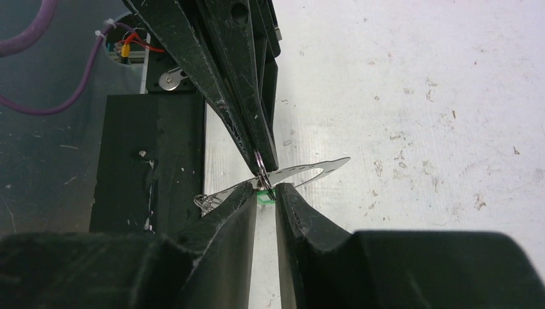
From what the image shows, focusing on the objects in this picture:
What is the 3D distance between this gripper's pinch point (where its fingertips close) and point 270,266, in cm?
21.1

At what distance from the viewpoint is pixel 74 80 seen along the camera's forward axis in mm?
396

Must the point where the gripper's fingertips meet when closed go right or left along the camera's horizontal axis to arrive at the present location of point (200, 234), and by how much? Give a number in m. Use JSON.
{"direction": "left", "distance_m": 0.017}

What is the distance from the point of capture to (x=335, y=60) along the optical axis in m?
0.412

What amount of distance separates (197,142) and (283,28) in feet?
0.726

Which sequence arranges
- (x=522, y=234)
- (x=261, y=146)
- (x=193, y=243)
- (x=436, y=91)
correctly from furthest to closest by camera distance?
(x=436, y=91) → (x=522, y=234) → (x=261, y=146) → (x=193, y=243)

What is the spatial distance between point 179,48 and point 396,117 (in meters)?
0.336

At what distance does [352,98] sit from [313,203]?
0.159 metres

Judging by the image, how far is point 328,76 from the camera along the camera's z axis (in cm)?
40.3

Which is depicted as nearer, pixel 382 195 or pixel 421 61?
pixel 382 195

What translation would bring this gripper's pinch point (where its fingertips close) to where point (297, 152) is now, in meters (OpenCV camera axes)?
(0.038, -0.020, 0.220)

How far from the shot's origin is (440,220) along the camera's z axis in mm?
345

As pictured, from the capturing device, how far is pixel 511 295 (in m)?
0.030

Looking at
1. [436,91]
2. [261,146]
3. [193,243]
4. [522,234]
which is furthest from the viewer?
[436,91]

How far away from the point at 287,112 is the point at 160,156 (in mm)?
179

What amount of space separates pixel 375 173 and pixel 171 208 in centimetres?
26.2

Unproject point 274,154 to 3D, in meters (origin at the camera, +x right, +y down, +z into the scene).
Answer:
(0.002, 0.000, 0.153)

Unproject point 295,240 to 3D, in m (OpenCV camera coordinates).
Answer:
(0.007, 0.024, 0.078)

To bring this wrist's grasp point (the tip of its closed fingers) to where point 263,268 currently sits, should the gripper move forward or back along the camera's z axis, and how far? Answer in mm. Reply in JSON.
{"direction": "forward", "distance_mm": 177}

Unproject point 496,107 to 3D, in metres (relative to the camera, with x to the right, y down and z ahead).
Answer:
(0.322, -0.066, 0.393)

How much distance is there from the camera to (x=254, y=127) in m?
0.142

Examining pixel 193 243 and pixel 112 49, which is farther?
pixel 112 49

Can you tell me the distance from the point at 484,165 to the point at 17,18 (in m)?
0.712

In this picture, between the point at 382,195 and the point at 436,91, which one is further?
the point at 436,91

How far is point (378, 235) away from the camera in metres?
0.035

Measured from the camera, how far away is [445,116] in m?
0.387

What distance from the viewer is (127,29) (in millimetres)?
415
